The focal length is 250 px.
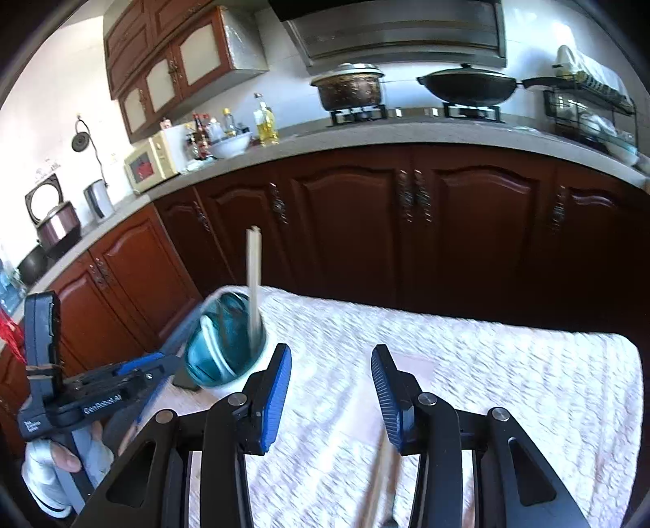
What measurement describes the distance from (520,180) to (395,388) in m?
0.653

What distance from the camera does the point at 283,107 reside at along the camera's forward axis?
1.017 m

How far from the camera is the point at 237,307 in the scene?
0.310 m

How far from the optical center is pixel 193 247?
3.557ft

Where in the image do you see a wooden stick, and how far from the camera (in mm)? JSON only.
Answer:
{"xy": [378, 483], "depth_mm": 217}

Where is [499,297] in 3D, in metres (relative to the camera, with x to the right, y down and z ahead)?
(0.548, 0.026, 0.663)

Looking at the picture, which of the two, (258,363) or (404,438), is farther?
(258,363)

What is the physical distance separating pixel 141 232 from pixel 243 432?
1.289 m

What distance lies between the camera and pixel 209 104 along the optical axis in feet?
3.575

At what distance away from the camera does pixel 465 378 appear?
10.84 inches

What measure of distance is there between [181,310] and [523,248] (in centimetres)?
157.9

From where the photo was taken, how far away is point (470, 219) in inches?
22.32

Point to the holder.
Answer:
(223, 344)

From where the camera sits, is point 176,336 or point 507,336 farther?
point 176,336

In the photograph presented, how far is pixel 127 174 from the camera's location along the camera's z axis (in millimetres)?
1140

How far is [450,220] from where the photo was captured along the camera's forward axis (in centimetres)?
59.2

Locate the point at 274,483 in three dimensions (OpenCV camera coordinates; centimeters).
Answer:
(-6.4, 23.7, 23.5)

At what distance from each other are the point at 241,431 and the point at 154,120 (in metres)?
1.674

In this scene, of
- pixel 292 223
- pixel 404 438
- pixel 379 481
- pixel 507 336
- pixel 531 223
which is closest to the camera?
pixel 404 438
